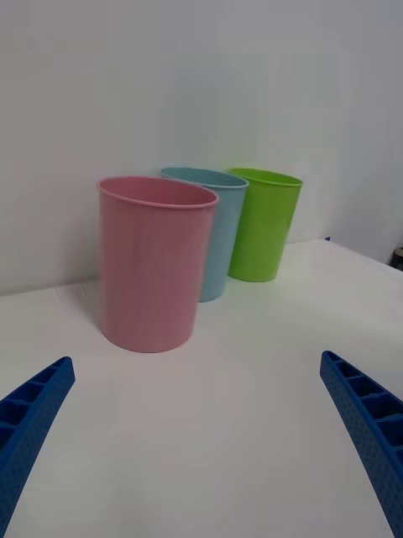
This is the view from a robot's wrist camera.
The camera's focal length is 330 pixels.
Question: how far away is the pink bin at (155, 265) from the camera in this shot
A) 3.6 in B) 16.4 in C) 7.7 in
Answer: B

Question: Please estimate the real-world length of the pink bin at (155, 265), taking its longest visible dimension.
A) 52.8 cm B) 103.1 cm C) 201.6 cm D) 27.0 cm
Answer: D

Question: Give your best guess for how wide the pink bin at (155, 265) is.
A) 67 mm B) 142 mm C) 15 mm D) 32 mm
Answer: B

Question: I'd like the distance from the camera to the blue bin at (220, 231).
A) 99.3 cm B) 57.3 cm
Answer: B

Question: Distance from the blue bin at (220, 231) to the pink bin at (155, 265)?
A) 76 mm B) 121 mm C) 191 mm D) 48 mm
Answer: C

